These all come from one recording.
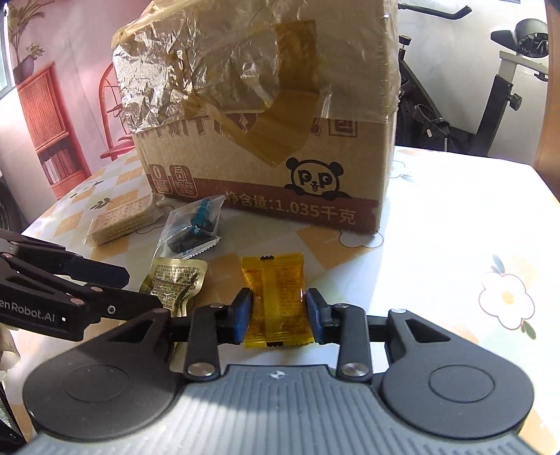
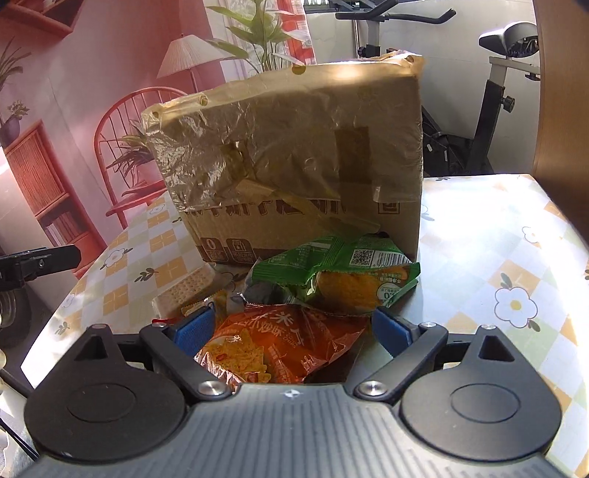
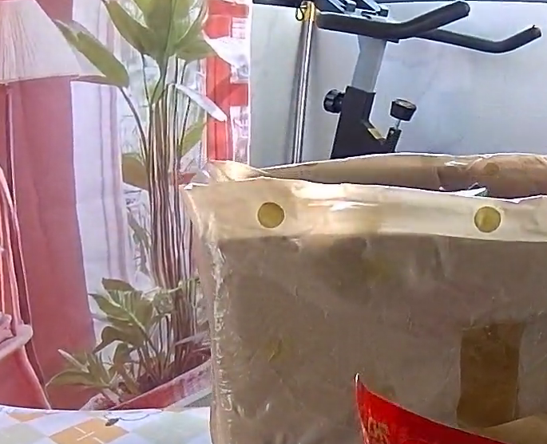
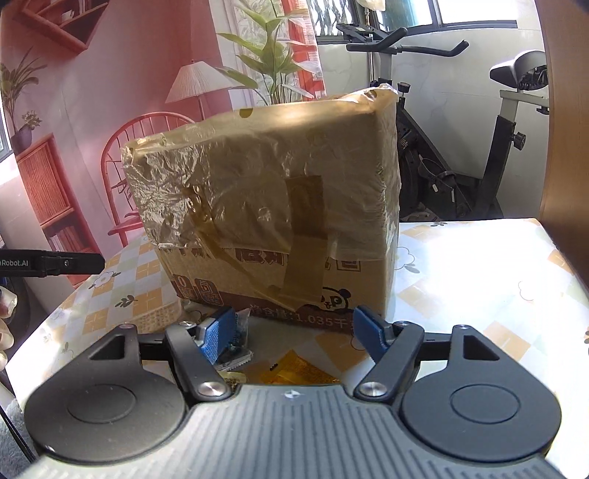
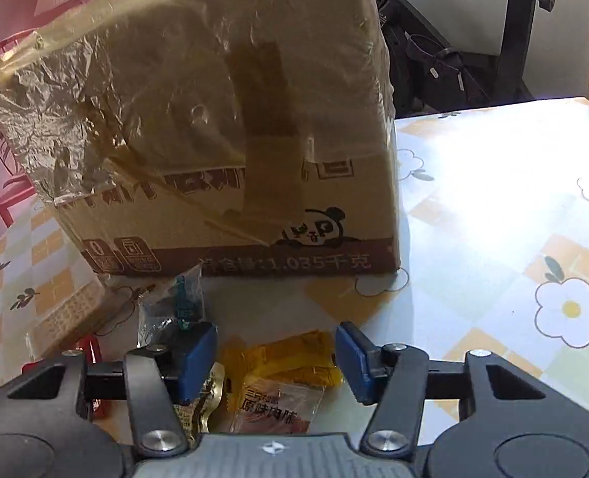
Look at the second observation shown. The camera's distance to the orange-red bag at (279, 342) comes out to 18.2 centimeters.
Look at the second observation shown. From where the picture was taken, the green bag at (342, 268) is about 20.2 centimeters away.
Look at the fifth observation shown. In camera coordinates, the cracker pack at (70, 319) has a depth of 29.0 centimeters.
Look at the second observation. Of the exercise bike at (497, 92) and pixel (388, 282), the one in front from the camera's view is pixel (388, 282).
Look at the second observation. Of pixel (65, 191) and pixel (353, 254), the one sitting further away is pixel (65, 191).
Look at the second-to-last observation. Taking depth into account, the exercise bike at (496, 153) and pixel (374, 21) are 119.8 centimeters apart.
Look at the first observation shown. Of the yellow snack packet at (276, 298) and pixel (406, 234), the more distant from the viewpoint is pixel (406, 234).
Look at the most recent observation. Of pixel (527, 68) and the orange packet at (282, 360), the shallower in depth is the orange packet at (282, 360).
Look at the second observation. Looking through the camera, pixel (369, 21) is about 84.5 centimeters away.
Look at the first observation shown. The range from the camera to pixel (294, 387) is 5.1 centimeters.
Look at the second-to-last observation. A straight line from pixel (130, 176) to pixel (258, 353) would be 24.9 centimeters long.
